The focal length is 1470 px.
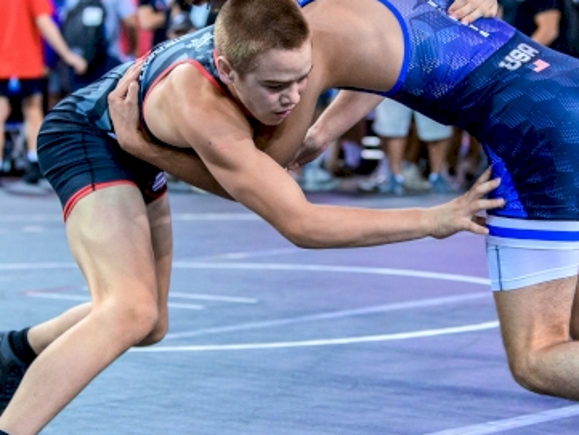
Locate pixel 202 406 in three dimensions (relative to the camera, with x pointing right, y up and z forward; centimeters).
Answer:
(-28, -61, 475)

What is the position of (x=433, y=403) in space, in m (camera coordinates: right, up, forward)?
(0.46, -0.60, 4.68)

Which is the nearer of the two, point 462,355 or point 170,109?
point 170,109

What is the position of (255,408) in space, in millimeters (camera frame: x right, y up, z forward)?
(-107, -609, 4694)

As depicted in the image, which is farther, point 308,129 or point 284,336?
point 284,336

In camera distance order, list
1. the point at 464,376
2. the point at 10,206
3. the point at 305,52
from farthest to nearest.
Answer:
the point at 10,206 → the point at 464,376 → the point at 305,52

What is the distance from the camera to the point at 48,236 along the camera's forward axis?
943cm

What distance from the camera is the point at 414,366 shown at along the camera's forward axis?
5.25m

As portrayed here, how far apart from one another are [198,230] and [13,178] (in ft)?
15.4

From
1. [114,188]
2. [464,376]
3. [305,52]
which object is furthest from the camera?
[464,376]

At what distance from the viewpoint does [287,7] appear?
3.42 metres

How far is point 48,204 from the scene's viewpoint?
445 inches

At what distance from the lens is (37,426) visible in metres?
3.82

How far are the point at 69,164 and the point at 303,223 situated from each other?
0.94 m

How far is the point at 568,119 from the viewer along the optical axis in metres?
3.60

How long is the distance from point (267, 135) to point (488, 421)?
1.26m

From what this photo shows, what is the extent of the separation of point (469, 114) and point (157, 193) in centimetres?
106

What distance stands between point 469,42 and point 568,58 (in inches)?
12.2

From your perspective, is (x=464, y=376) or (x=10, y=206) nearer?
(x=464, y=376)

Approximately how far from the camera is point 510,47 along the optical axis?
3700 millimetres

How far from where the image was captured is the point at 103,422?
4.62 meters

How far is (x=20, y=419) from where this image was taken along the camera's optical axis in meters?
3.80

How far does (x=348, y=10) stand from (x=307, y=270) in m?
4.16
